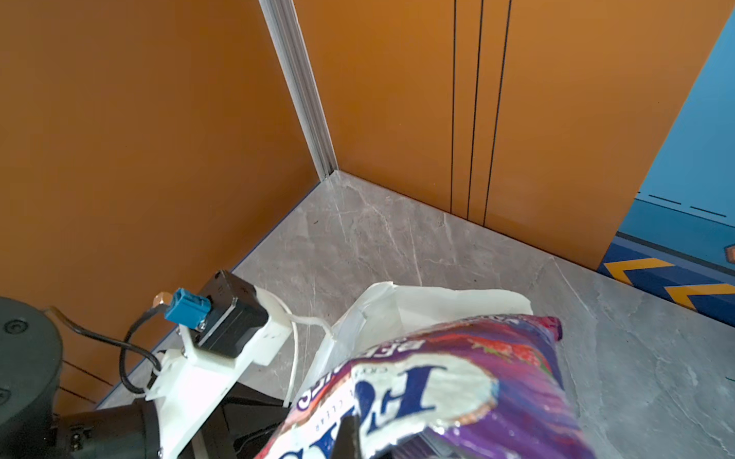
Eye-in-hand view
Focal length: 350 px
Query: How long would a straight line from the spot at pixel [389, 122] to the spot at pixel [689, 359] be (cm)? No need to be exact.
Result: 58 centimetres.
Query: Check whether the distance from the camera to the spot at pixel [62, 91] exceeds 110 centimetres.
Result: No.
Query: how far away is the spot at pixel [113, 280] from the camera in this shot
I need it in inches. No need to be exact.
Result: 23 inches.
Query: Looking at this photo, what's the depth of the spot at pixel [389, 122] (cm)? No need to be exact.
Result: 68 centimetres.
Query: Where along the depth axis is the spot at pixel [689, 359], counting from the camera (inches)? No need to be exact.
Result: 19 inches.
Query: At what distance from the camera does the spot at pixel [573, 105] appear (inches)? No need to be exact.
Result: 18 inches.
